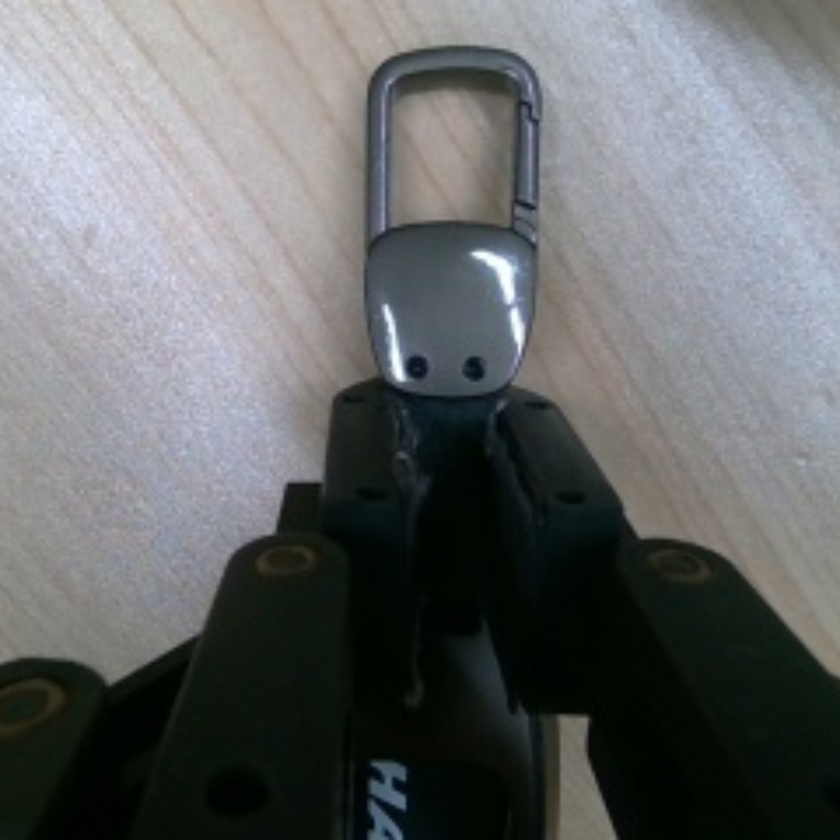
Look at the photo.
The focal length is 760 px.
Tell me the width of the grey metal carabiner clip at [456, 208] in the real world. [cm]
2.2 centimeters.
